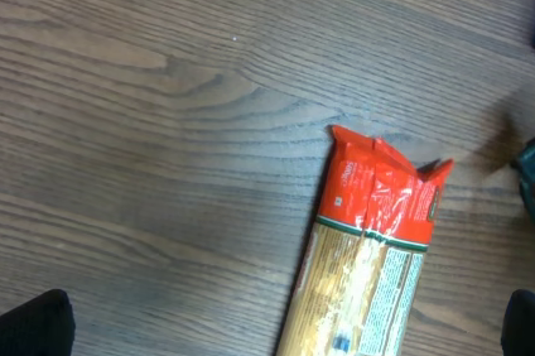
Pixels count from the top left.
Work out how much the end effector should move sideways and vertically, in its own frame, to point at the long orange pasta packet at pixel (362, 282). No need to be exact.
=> Move 5 cm to the right and 12 cm down.
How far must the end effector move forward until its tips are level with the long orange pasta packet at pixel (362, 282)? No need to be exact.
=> It's 14 cm.
